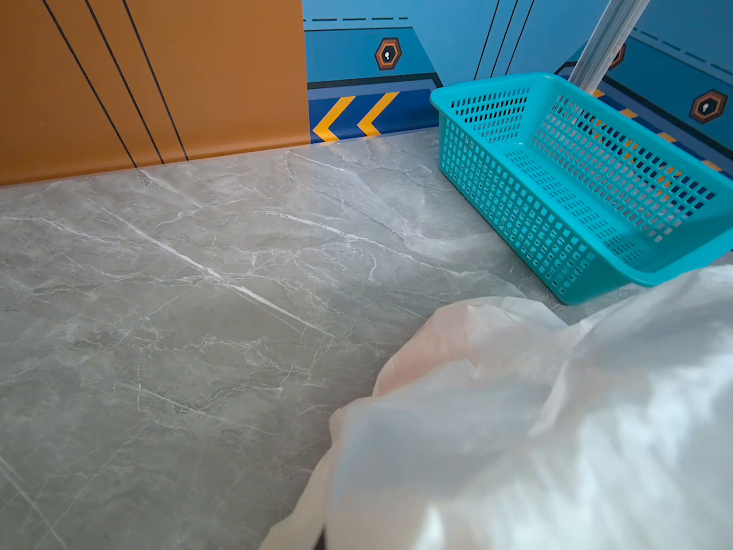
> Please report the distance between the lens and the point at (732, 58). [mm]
Roughly 460 mm.
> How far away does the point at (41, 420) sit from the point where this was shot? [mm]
269 mm, roughly.
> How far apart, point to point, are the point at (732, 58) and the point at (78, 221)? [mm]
That's roughly 963 mm.
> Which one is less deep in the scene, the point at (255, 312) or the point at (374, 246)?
I'd say the point at (255, 312).
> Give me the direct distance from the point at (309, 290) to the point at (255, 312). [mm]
Best guess: 62 mm.
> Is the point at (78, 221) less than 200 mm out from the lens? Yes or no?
No
